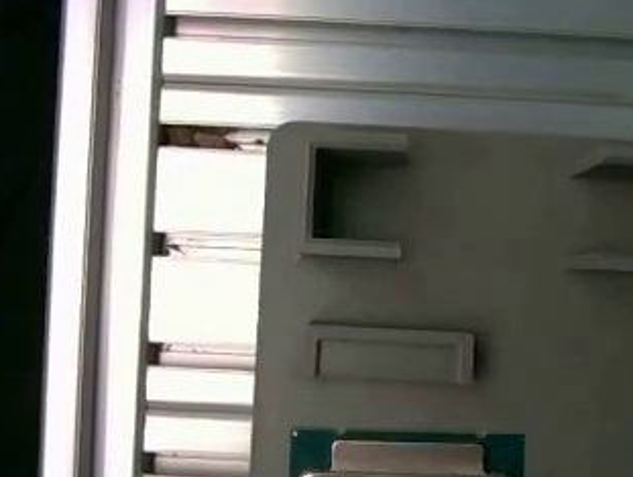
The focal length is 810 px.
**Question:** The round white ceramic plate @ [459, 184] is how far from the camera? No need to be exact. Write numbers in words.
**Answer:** No round white ceramic plate visible.

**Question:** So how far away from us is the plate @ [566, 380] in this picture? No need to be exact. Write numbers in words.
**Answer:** Twenty-eight centimetres.

